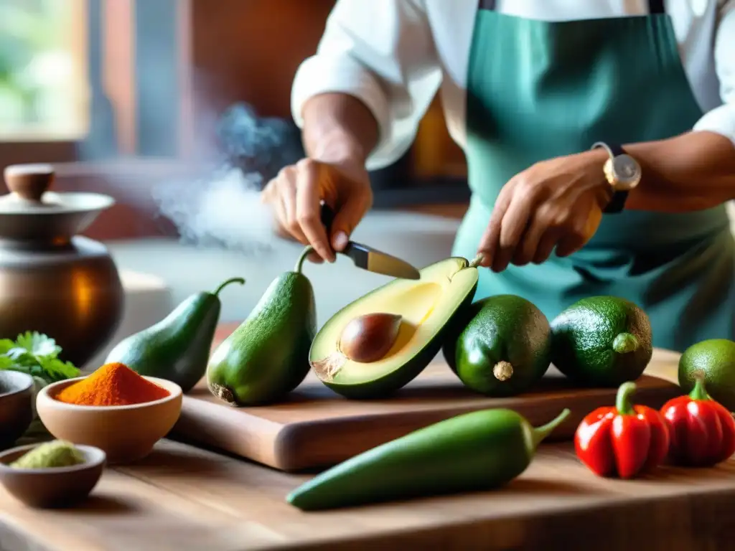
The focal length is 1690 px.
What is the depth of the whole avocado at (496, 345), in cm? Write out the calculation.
Opposite edges: (442, 349), (551, 349)
Physical size ≈ 8.0 cm
Size in the image = 551 - 442 = 109 px
Depth = focal length * physical size / size in the image = 1690 * 8.0 / 109 = 124.0 cm
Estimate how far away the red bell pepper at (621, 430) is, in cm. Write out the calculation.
Opposite edges: (590, 470), (658, 410)
Physical size ≈ 6.2 cm
Size in the image = sqrt((658 - 590)^2 + (470 - 410)^2) = 91 px
Depth = focal length * physical size / size in the image = 1690 * 6.2 / 91 = 115.1 cm
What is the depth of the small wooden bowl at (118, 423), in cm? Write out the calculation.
Opposite edges: (36, 410), (181, 410)
Physical size ≈ 9.9 cm
Size in the image = 181 - 36 = 145 px
Depth = focal length * physical size / size in the image = 1690 * 9.9 / 145 = 115.4 cm
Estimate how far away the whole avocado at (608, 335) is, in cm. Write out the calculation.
Opposite edges: (551, 343), (652, 343)
Physical size ≈ 7.7 cm
Size in the image = 652 - 551 = 101 px
Depth = focal length * physical size / size in the image = 1690 * 7.7 / 101 = 128.8 cm
